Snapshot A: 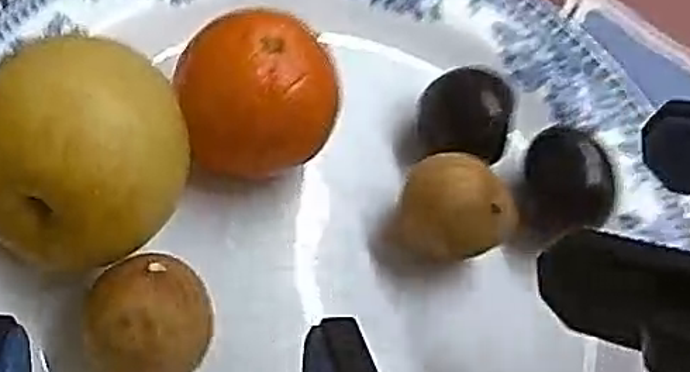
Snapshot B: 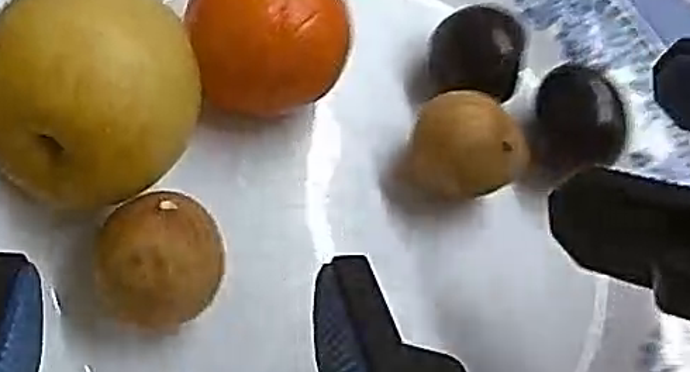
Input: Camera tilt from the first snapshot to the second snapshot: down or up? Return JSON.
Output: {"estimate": "down"}
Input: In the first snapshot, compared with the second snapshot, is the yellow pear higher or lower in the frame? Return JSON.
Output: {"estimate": "lower"}
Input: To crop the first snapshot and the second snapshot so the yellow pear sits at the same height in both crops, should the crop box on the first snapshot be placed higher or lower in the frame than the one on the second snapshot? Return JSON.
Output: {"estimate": "lower"}
